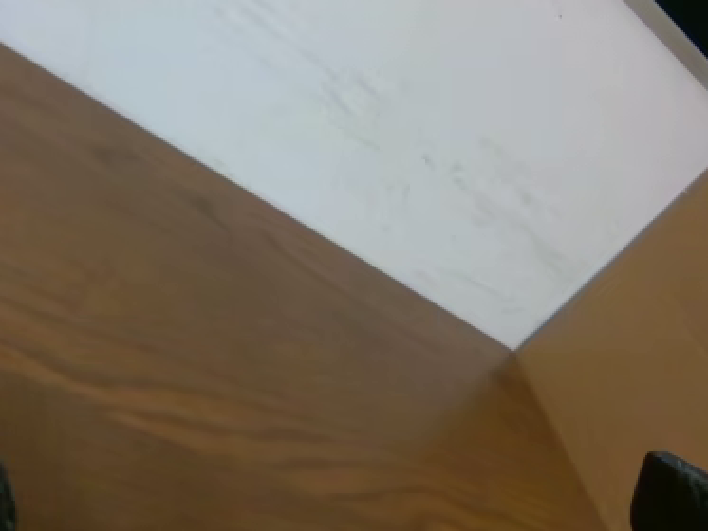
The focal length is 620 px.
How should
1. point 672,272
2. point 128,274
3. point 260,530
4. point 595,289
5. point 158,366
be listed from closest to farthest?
point 260,530
point 158,366
point 128,274
point 672,272
point 595,289

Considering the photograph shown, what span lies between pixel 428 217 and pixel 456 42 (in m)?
0.176

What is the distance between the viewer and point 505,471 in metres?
0.526

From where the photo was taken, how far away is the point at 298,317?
0.485 meters

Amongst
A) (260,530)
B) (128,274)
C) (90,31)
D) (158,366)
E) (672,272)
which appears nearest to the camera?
(260,530)

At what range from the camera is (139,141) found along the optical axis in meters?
0.526

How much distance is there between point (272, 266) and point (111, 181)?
14.6cm

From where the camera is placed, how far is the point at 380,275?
2.187ft

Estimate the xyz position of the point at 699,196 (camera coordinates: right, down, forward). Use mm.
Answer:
(367, -73, 681)

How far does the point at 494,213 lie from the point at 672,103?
0.656ft

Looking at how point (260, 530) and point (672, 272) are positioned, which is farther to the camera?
point (672, 272)

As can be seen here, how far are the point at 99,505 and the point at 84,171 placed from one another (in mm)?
262

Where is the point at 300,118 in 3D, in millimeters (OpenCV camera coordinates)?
(-50, -136, 573)

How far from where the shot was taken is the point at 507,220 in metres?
0.677

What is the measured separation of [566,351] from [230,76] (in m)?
0.473

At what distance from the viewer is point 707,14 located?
590mm

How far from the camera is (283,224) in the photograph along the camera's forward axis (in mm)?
595

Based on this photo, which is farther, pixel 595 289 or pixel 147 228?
pixel 595 289

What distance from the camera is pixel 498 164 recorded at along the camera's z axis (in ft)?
2.087

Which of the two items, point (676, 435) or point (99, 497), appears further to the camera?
point (676, 435)

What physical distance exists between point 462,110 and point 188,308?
338 millimetres

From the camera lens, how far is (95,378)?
0.304 metres

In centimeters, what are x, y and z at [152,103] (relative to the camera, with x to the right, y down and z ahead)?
(-17.9, -14.4, 53.9)
